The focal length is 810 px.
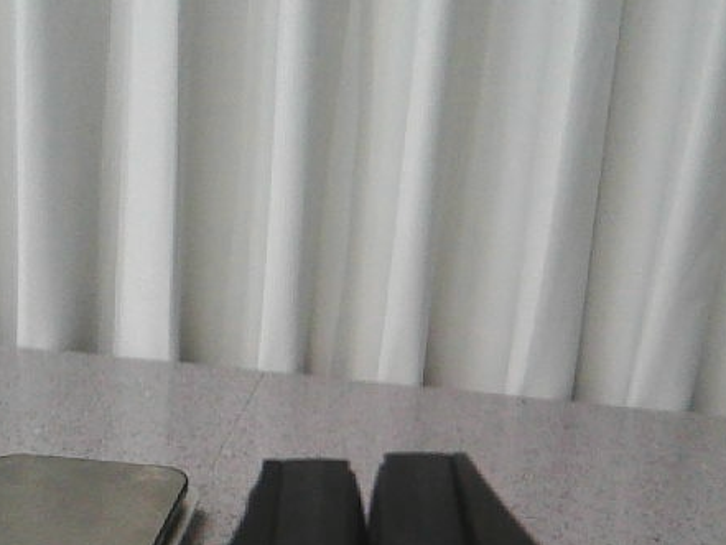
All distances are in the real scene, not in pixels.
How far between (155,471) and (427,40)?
0.47 metres

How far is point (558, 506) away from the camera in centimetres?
62.7

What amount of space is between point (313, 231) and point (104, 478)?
14.89 inches

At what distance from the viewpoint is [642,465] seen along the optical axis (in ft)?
2.35

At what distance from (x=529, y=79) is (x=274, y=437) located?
16.54 inches

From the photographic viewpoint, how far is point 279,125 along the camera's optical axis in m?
0.81

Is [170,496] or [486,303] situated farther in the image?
[486,303]

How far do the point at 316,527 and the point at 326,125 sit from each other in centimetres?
75.2

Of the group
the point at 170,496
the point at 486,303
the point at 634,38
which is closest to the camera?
the point at 170,496

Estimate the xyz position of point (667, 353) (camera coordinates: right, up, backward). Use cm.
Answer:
(31.6, -8.4, -85.1)

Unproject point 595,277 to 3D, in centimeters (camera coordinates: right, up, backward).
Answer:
(24.0, -0.5, -84.6)

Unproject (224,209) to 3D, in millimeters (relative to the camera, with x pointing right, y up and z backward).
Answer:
(-147, 66, -858)

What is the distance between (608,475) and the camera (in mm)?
688

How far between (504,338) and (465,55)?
29.3 cm

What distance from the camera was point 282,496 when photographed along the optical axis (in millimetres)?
98

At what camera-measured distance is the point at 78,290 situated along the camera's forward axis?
88.5cm

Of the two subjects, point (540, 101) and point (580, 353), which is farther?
point (580, 353)

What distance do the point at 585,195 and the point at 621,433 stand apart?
0.23m

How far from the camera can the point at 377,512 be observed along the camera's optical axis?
3.85 inches

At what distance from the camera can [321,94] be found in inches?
31.79

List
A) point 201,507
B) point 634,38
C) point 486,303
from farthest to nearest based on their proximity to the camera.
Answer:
point 486,303
point 634,38
point 201,507

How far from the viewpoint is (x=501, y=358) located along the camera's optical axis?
868 mm

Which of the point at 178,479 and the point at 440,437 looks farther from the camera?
the point at 440,437
